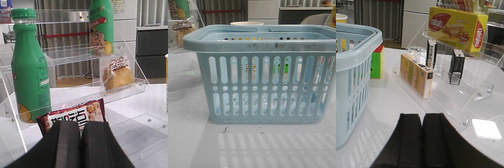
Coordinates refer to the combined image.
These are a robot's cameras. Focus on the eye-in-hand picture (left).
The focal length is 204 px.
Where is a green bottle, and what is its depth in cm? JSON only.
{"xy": [30, 69], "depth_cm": 35.6}
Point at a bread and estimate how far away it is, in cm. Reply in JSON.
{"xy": [119, 75], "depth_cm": 49.5}
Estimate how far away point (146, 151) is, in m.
0.451
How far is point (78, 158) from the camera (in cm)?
8.4
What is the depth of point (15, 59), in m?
0.359
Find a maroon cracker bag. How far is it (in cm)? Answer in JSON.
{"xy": [73, 116], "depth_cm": 37.3}
